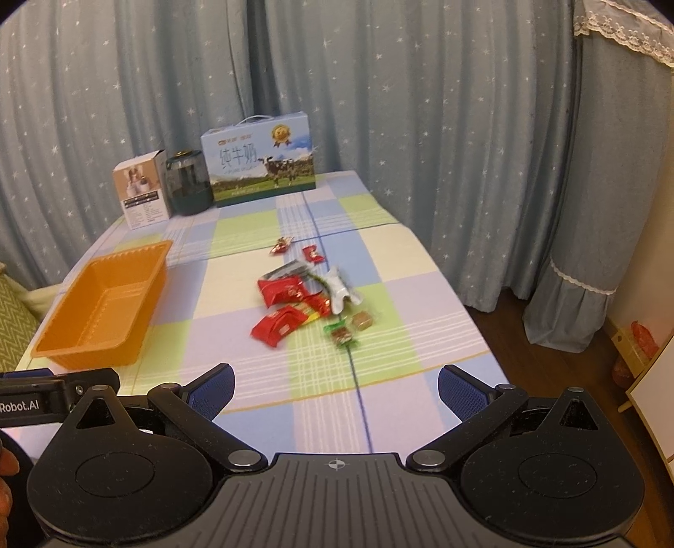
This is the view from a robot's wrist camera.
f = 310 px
1. Need depth of the wooden floor near [560, 380] from the camera. (in inches)
Approx. 44.0 inches
2. Quick check: how far is the white product box near [141, 190] from the silver wrapper near [341, 291] in inches?
Approx. 25.7 inches
3. Distance from camera to the silver wrapper near [341, 291]: does it exceed 10 inches?
Yes
